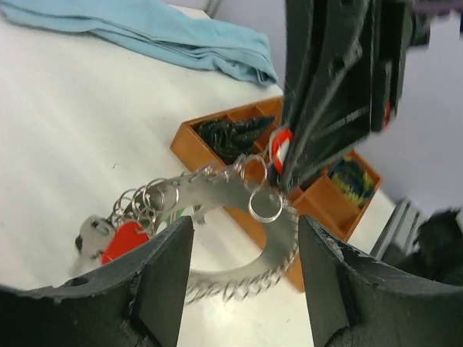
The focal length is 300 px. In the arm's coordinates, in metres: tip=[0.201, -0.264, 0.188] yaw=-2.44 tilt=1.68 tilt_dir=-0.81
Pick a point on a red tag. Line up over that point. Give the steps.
Red tag: at (130, 236)
Going straight down, the gripper lands at: (146, 338)
Gap right in the image ≈ -0.045 m
Gap up in the image ≈ 0.021 m
Image right, in the arm's axes = (cos(yaw), sin(yaw)) = (cos(-2.44), sin(-2.44)) = (-0.764, -0.645)
Image up, in the arm's axes = (-sin(yaw), cos(yaw)) = (0.645, -0.764)
Move = gap right × image right + gap up × image up = -0.045 × (-0.764, -0.645) + 0.021 × (0.645, -0.764) = (0.048, 0.013) m
Target = tip + move = (0.201, -0.264) + (0.048, 0.013) = (0.249, -0.251) m
Length of the move = √(0.048² + 0.013²) = 0.050 m
Lined up already (within 0.02 m)? 0.050 ≥ 0.02, so no
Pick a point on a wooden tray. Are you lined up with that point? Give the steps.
Wooden tray: at (340, 216)
Going straight down, the gripper lands at: (146, 338)
Gap right in the image ≈ 0.258 m
Gap up in the image ≈ 0.222 m
Image right, in the arm's axes = (cos(yaw), sin(yaw)) = (cos(-2.44), sin(-2.44)) = (-0.764, -0.645)
Image up, in the arm's axes = (-sin(yaw), cos(yaw)) = (0.645, -0.764)
Move = gap right × image right + gap up × image up = 0.258 × (-0.764, -0.645) + 0.222 × (0.645, -0.764) = (-0.054, -0.336) m
Target = tip + move = (0.201, -0.264) + (-0.054, -0.336) = (0.147, -0.600) m
Length of the move = √((-0.054)² + (-0.336)²) = 0.340 m
Lined up (within 0.02 m)? 0.340 ≥ 0.02, so no
